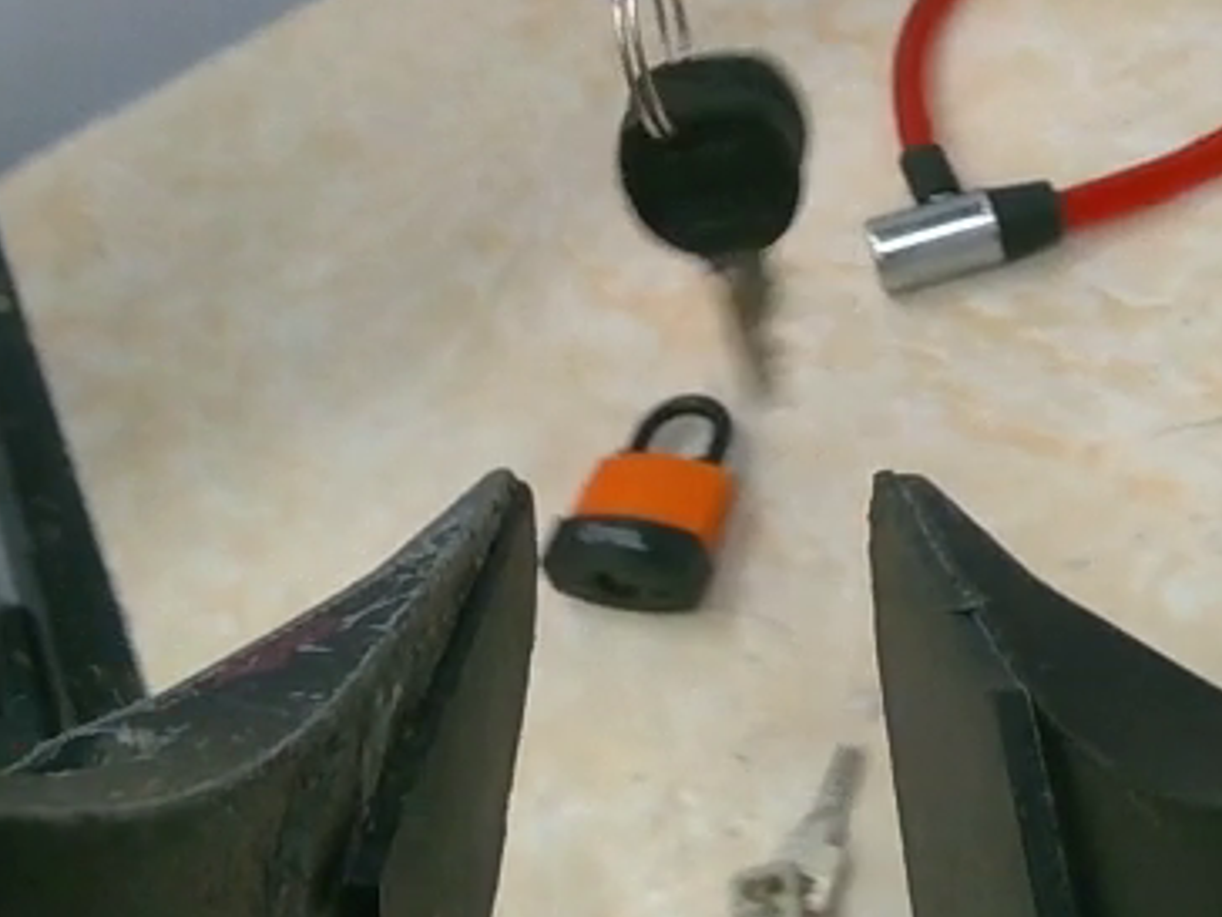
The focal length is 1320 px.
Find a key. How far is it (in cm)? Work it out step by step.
Location: (713, 186)
Edges: (631, 208), (787, 226)
Apparent size = sqrt((787 - 631)^2 + (226 - 208)^2) = 157 px
True size ≈ 1.9 cm
Distance from the camera = focal length * true size / apparent size = 1320 * 1.9 / 157 = 16.0 cm
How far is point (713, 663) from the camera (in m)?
0.355
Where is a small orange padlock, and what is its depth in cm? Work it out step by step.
Location: (636, 539)
Edges: (589, 483), (725, 520)
Apparent size = sqrt((725 - 589)^2 + (520 - 483)^2) = 141 px
True size ≈ 4.1 cm
Distance from the camera = focal length * true size / apparent size = 1320 * 4.1 / 141 = 38.4 cm
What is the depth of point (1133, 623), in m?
0.332
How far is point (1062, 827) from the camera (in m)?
0.070
